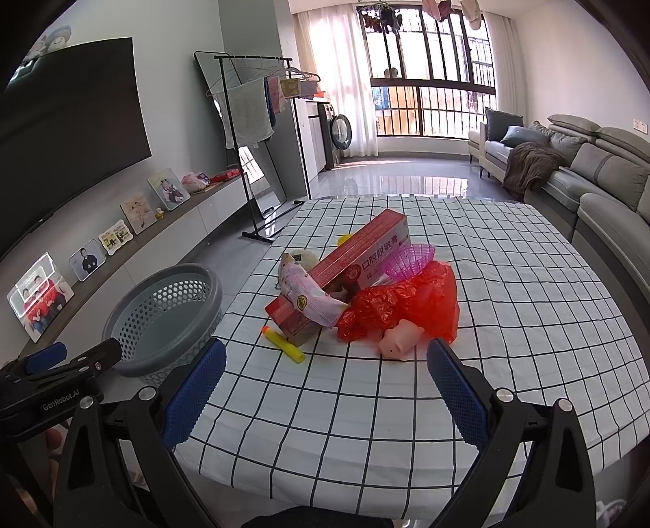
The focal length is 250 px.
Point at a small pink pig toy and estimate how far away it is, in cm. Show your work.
Pixel: (400, 343)
Opposite edges: (382, 355), (415, 324)
Size in pixels = √((415 - 382)² + (355 - 324)²) = 45 px
Real size ≈ 4.7 cm
Distance from the camera = focal length × real size / size in pixels = 250 × 4.7 / 45 = 26.1 cm
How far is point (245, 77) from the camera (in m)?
1.445
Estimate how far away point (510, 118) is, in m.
1.471
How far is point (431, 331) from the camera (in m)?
0.242
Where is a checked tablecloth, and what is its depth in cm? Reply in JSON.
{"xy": [365, 427], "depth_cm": 20.0}
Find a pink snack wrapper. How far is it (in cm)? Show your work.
Pixel: (308, 295)
Opposite edges: (294, 307), (315, 282)
Size in pixels = √((315 - 294)² + (307 - 282)²) = 33 px
Real size ≈ 3.5 cm
Distance from the camera = focal length × real size / size in pixels = 250 × 3.5 / 33 = 26.5 cm
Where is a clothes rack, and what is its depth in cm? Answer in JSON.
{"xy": [234, 142], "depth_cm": 117.3}
